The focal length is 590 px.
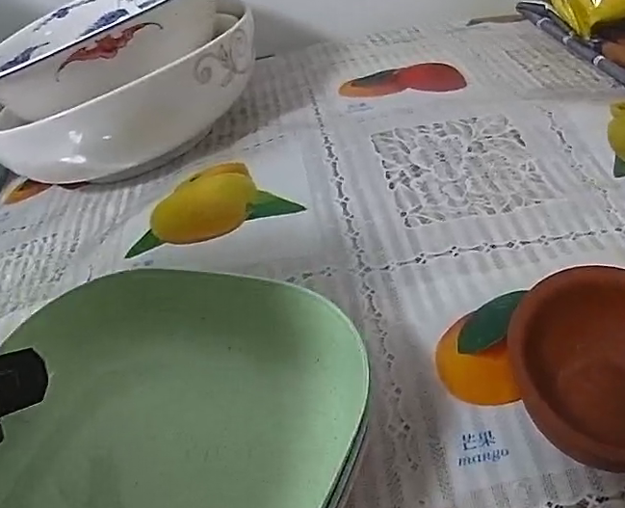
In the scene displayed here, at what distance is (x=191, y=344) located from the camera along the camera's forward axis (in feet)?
0.65

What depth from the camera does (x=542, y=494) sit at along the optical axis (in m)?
0.16

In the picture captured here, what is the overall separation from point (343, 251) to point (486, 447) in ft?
0.36

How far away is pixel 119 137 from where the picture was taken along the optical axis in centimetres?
31.2

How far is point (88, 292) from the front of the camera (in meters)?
0.21

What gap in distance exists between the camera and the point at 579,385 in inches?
7.03

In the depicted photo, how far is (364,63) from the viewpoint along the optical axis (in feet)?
1.39

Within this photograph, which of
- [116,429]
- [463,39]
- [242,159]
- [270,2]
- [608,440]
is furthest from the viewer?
[270,2]

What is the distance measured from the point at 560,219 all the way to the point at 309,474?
0.17 m

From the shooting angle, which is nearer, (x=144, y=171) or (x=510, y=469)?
(x=510, y=469)

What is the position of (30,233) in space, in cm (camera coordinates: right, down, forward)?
(-17.2, -2.0, 34.0)

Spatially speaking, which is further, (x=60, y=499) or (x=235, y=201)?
(x=235, y=201)

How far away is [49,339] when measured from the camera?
0.20 meters

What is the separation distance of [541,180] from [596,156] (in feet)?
0.14

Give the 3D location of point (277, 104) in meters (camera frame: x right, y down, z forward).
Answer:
(-0.021, -0.102, 0.394)

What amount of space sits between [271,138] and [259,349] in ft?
0.61

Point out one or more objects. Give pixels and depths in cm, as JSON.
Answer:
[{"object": "brown clay cup", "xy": [622, 368], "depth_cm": 17.9}]

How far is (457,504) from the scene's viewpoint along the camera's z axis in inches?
6.36
